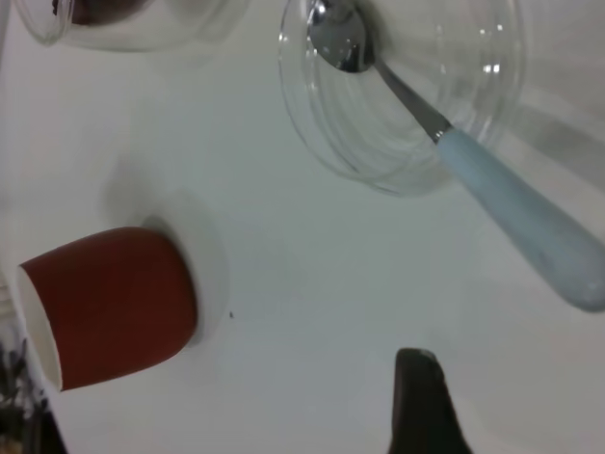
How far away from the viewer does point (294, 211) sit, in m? 0.270 m
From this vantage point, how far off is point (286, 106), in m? 0.256 m
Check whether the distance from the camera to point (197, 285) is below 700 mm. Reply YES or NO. YES
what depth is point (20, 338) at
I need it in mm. 1447 mm
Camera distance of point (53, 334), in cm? 32.2 cm
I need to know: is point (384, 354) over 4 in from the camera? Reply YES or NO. YES
